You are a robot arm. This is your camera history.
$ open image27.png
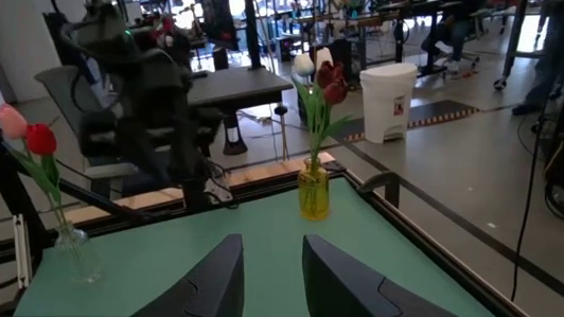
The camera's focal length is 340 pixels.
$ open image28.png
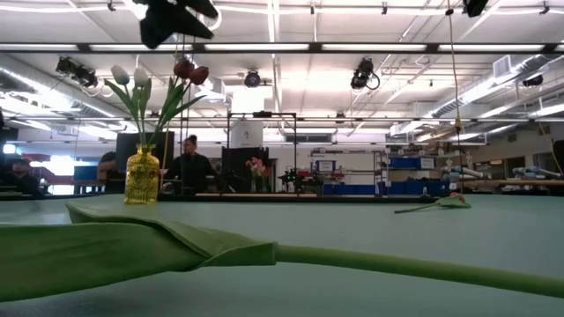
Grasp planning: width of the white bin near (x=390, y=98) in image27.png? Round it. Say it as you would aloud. Thirty-eight centimetres.
